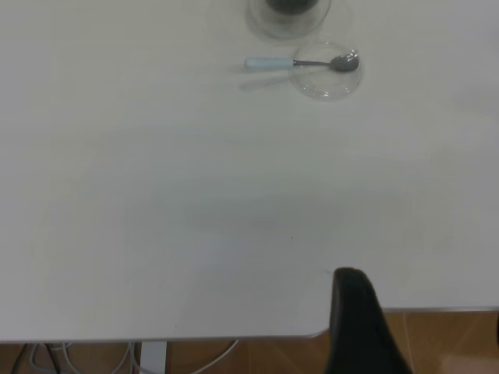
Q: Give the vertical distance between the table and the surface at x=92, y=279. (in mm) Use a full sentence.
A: Measured up from the table, the surface at x=92, y=279 is at 0 mm.
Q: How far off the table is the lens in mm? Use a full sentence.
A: The camera is 454 mm above the table.
